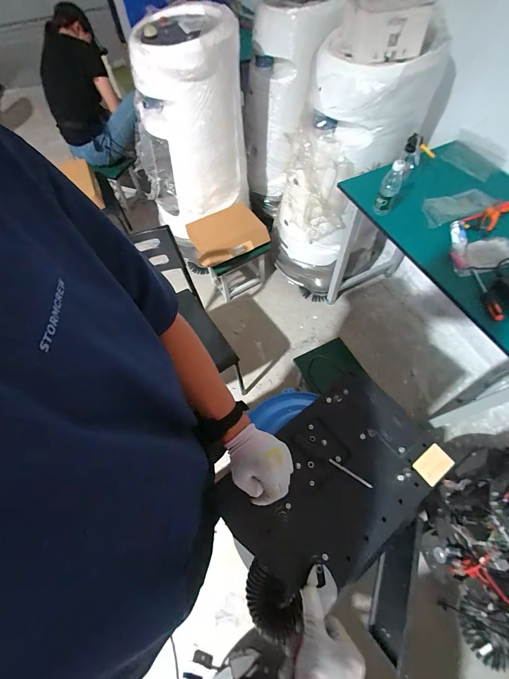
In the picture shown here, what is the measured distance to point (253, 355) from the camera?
1.613 m

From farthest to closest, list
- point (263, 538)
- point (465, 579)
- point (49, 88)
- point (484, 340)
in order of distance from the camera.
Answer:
point (49, 88)
point (484, 340)
point (465, 579)
point (263, 538)

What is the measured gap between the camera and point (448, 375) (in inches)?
61.29

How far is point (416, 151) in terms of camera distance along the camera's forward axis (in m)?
1.052

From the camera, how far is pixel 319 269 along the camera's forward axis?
161.5 cm

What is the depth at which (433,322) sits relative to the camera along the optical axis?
1.629 meters

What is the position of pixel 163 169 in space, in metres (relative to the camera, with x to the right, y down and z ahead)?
(-0.469, -0.874, 1.473)

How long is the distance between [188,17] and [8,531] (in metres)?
1.802

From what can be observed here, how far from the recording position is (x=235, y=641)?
40.40 inches

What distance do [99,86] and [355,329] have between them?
2063 mm

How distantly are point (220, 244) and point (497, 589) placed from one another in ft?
5.718

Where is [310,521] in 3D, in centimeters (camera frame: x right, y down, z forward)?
(8.9, 28.8, 45.5)

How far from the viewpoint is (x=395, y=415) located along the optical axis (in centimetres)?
51.3

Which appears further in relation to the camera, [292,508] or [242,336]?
[242,336]

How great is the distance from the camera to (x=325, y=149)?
1.208 metres

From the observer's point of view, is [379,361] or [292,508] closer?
[292,508]

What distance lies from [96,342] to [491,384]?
176.5 cm

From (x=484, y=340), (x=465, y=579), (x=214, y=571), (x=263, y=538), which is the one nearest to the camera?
(x=263, y=538)

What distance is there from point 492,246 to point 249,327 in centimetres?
111.9

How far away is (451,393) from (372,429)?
129.2 centimetres

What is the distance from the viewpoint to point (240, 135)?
1.398 metres

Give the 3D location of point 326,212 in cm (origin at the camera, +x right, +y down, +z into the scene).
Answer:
(34.3, -60.4, 136.4)

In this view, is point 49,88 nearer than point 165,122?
No
